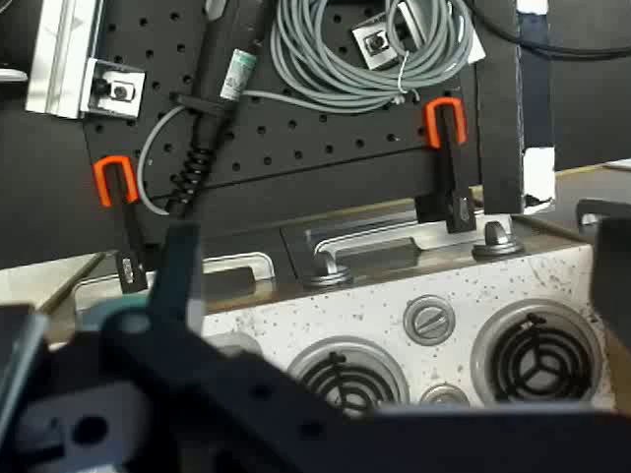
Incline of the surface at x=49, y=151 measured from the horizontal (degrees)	9 degrees
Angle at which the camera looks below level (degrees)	77 degrees
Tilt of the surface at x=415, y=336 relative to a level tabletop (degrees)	7 degrees
